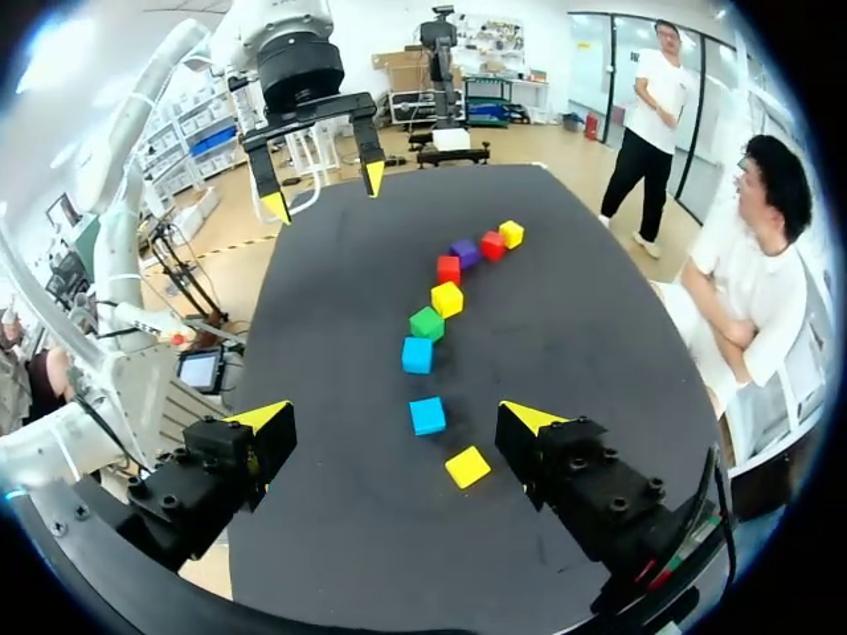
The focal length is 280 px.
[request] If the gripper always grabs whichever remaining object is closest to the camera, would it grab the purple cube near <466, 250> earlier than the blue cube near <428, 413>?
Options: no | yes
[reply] no
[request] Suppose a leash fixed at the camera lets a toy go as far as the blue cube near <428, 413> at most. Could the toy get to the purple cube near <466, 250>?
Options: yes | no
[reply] no
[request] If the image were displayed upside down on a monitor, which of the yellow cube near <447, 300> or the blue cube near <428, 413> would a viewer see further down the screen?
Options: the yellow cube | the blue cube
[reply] the yellow cube
